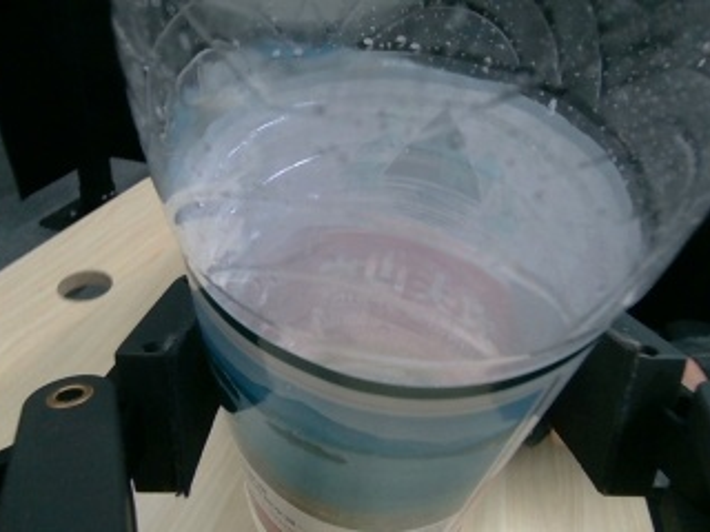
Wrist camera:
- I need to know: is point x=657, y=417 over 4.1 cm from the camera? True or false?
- True
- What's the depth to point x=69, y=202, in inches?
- Approx. 67.3 in
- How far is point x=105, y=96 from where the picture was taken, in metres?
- Approx. 1.425 m
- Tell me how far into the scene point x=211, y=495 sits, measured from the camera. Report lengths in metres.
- Approx. 0.317 m
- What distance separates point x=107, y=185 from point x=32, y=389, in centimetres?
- Approx. 141.0 cm
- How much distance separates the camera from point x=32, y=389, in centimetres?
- Approx. 35.7 cm
